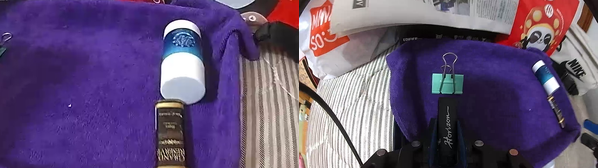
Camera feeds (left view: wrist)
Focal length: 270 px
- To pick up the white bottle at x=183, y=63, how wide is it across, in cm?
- 3.5 cm
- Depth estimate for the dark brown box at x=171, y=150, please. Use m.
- 0.190 m
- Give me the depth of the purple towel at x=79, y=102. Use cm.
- 23.2 cm
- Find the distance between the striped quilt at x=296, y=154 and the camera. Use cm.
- 19.4 cm
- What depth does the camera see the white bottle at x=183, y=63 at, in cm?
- 20.4 cm
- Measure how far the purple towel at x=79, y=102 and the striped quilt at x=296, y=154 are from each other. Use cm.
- 19.3 cm
